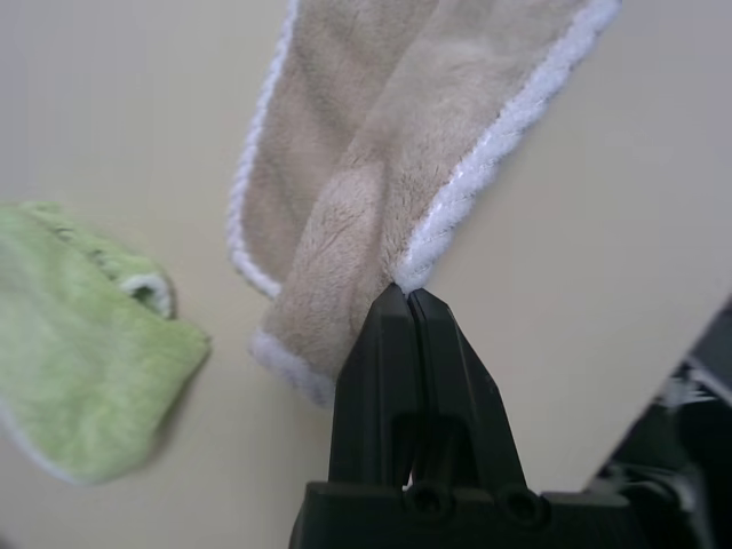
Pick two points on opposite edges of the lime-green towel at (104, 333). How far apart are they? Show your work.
Actual size ≈ 13.8 cm
Opposite edges: (104, 239), (104, 479)
Size in pixels = 479 - 239 = 240 px
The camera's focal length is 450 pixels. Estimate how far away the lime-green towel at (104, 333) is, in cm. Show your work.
Depth = focal length × actual size / size in pixels = 450 × 13.8 / 240 = 25.9 cm
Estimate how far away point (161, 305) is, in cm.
25.3
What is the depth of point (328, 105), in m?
0.209
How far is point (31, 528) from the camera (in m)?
0.368
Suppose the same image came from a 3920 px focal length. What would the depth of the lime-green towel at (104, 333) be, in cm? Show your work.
Depth = focal length × actual size / size in pixels = 3920 × 13.8 / 240 = 225.4 cm
